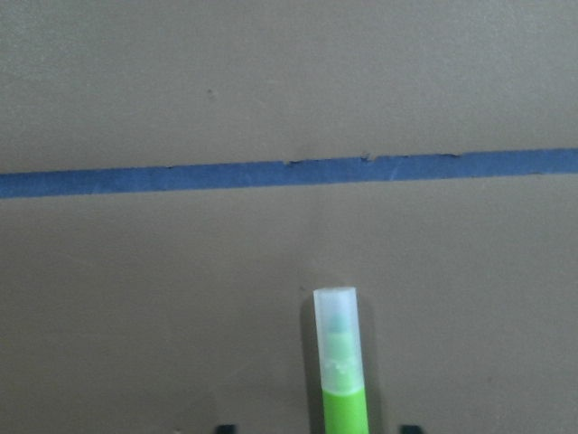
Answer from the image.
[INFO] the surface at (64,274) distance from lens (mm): 165
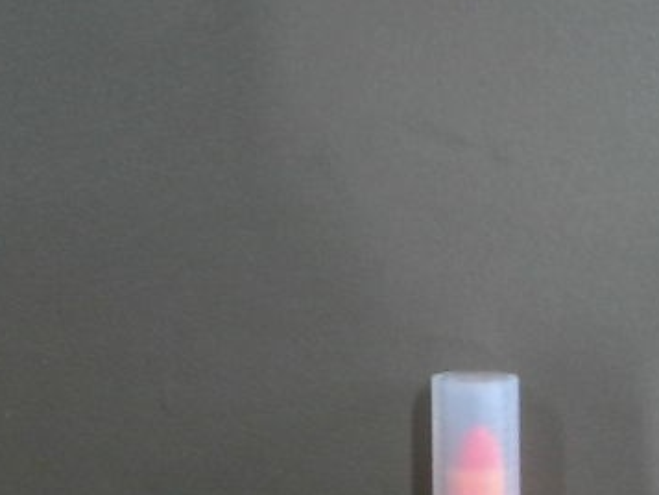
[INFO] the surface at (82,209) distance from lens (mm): 175
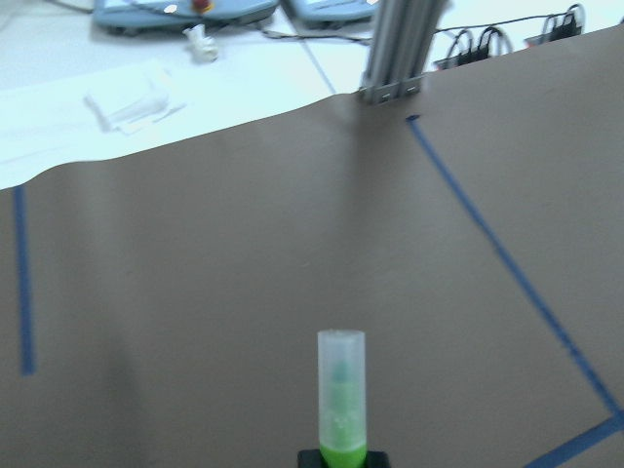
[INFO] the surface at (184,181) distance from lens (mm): 449
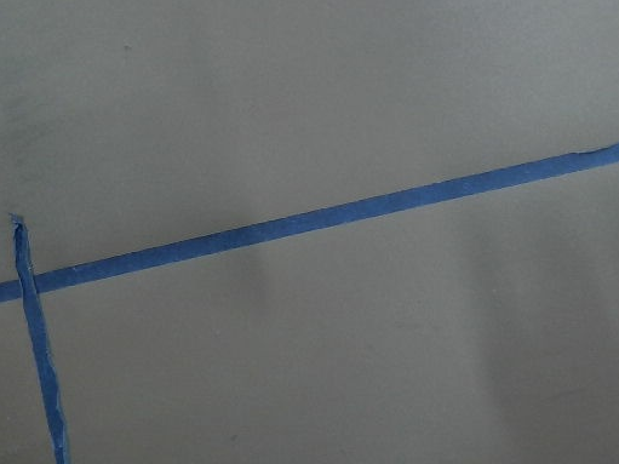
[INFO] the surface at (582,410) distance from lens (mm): 286
